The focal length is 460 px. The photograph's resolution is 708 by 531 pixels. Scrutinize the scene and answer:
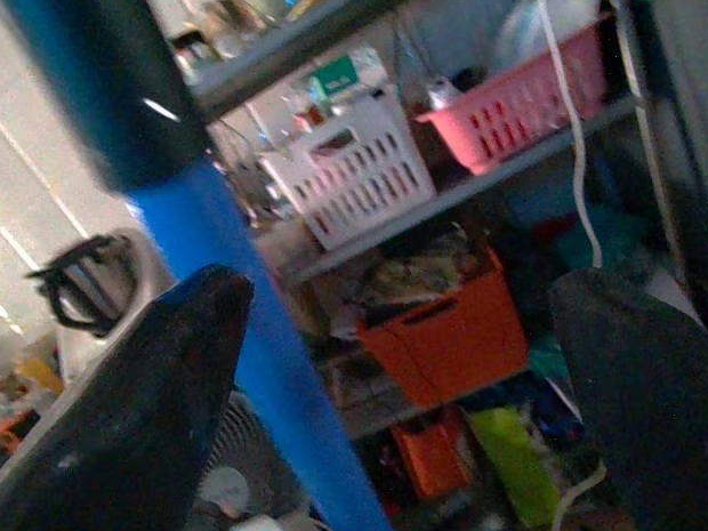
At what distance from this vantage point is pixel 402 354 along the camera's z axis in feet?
2.836

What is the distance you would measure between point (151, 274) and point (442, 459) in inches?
30.54

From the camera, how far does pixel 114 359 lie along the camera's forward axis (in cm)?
6.4

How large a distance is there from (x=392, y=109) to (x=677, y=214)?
53.6 cm

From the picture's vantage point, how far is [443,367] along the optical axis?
874mm

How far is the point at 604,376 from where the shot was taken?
0.079m

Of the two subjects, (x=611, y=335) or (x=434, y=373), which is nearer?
(x=611, y=335)

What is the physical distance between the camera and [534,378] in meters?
0.924

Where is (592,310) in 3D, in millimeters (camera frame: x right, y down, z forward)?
(43, 8, 83)

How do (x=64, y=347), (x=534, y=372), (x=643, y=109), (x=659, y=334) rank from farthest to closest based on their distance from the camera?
(x=64, y=347), (x=534, y=372), (x=643, y=109), (x=659, y=334)

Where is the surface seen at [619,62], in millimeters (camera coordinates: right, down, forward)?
(411, -315, 700)

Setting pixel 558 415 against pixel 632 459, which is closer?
pixel 632 459

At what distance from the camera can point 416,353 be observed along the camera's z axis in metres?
0.862

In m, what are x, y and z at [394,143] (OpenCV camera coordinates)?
(0.068, -0.204, 0.765)

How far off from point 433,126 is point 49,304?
863 mm

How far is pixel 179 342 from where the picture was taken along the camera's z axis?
67 millimetres

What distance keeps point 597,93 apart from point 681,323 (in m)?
0.759

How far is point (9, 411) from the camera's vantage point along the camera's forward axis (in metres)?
1.149

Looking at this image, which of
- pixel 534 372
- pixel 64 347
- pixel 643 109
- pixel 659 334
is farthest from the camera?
pixel 64 347

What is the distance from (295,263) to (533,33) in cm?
55.0

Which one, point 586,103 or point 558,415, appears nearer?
point 586,103

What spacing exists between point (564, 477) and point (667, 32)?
847mm

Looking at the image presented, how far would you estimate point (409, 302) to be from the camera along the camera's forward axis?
2.896 ft
